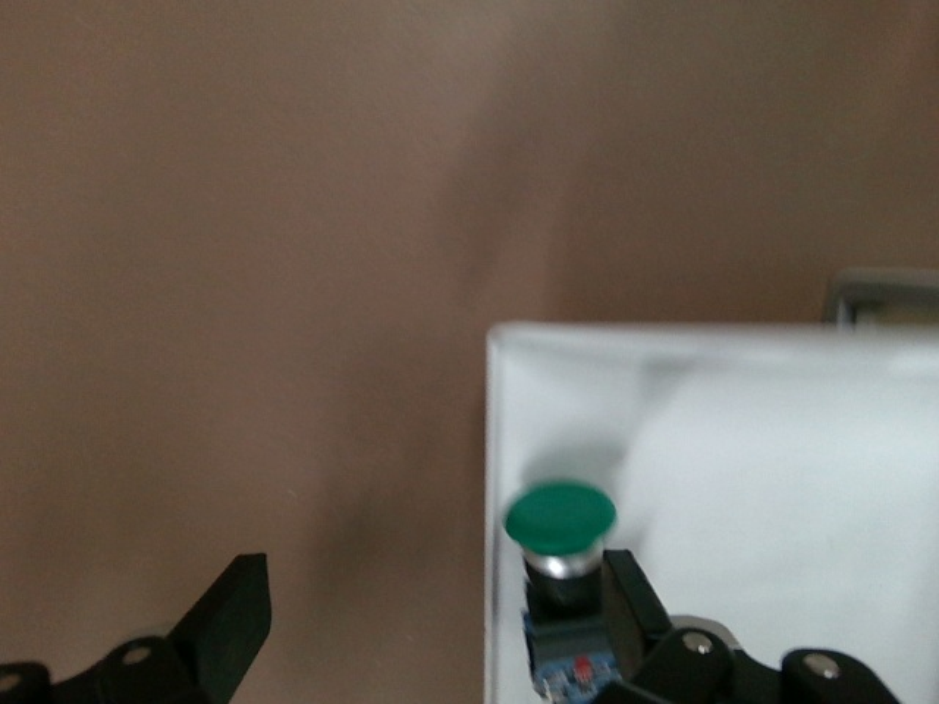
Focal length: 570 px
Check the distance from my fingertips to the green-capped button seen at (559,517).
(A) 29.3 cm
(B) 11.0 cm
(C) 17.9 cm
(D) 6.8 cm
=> D
